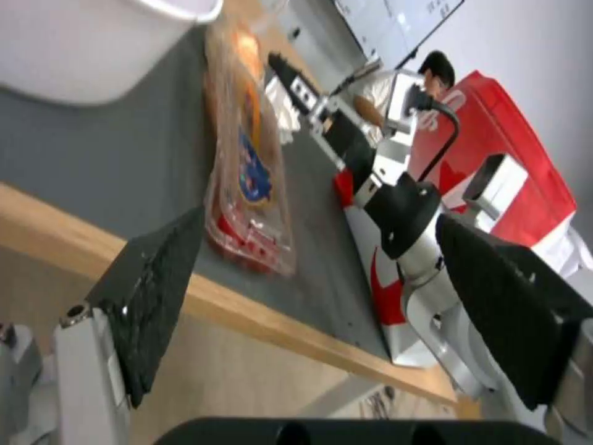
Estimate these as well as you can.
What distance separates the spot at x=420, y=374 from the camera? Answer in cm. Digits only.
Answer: 53.4
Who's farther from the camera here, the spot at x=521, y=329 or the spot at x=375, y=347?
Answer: spot at x=375, y=347
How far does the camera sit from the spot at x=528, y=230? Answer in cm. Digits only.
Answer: 36.6
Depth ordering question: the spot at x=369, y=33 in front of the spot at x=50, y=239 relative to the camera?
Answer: No
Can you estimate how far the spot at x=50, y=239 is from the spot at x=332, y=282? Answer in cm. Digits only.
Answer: 30.5
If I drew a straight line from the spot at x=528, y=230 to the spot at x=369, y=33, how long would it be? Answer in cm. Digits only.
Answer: 304.4
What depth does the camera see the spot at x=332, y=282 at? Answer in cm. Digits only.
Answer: 40.4
